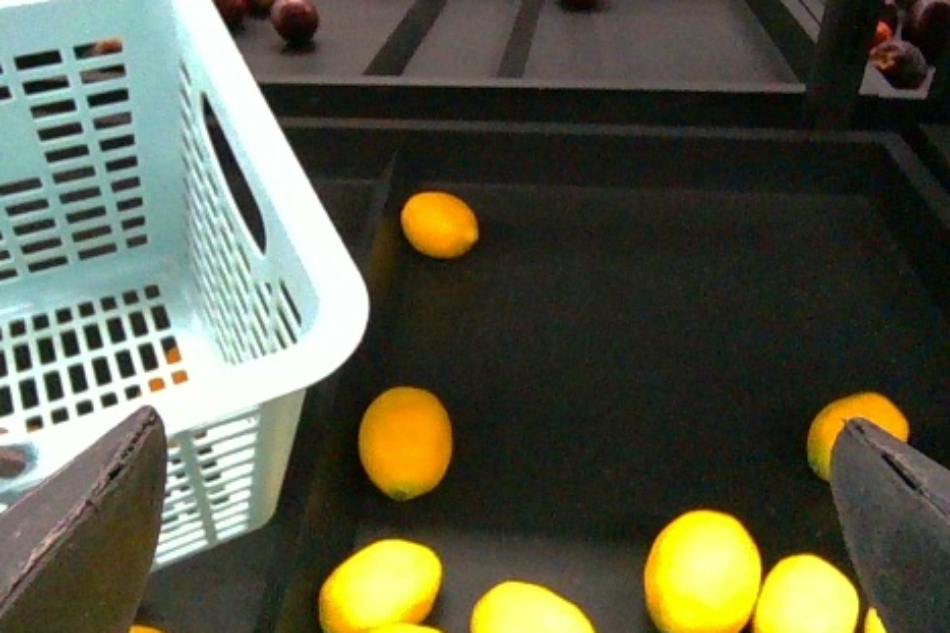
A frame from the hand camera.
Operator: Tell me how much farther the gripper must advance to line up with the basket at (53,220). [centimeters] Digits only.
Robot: 35.2
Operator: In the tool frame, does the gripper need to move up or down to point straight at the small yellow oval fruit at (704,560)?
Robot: down
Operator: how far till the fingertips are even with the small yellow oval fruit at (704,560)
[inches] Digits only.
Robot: 10.1
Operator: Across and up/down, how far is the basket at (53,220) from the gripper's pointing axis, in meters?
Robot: left: 0.235, down: 0.151
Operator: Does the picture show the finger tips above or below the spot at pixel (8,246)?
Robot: below
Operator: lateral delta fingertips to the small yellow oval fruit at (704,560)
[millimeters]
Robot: right: 156
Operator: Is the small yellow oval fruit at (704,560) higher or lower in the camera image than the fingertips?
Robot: lower
